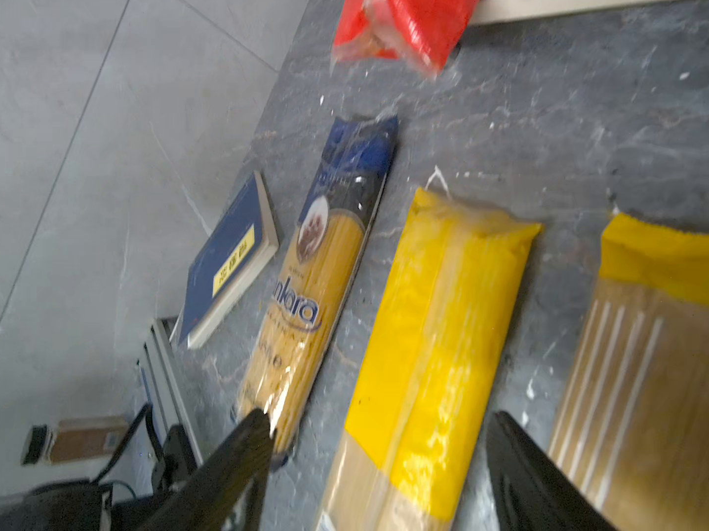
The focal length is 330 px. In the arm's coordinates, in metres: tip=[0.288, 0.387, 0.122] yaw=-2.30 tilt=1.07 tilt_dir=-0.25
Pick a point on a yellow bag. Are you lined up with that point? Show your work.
Yellow bag: pixel (438, 323)
Where the gripper would land if it went straight down: (514, 411)
Offset right in the image ≈ -0.025 m
Offset up in the image ≈ 0.041 m
Image right, in the arm's axes = (cos(yaw), sin(yaw)) = (cos(-2.30), sin(-2.30)) = (-0.666, -0.746)
Image up, in the arm's axes = (-sin(yaw), cos(yaw)) = (0.746, -0.666)
Move = offset right * image right + offset up * image up = -0.025 * (-0.666, -0.746) + 0.041 * (0.746, -0.666) = (0.047, -0.009) m
Goal = tip + move = (0.288, 0.387) + (0.047, -0.009) = (0.335, 0.378) m
Length of the move = sqrt(0.047^2 + (-0.009)^2) = 0.048 m
Lined up (within 0.02 m)? 0.048 >= 0.02, so no
